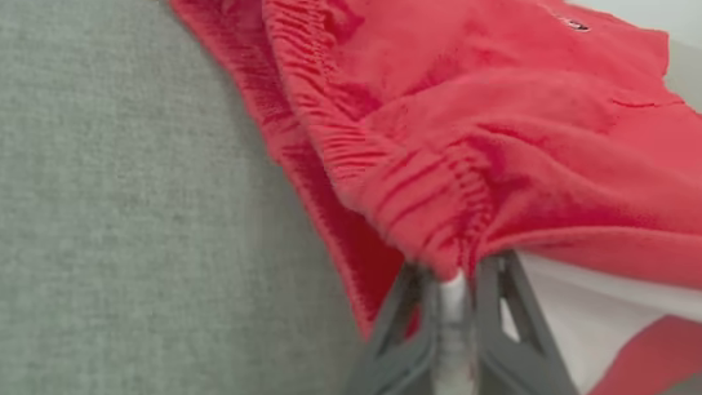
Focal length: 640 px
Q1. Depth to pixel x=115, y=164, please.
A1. 15.8cm.

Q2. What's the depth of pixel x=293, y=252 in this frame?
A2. 15.9cm.

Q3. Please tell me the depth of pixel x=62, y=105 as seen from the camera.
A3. 16.5cm.

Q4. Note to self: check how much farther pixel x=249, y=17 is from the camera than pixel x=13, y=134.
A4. 5.1cm.

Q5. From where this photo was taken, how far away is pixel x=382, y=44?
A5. 18.7cm.

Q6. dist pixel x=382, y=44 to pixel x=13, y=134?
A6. 9.7cm.

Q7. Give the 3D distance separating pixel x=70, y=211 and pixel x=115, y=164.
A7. 1.7cm.

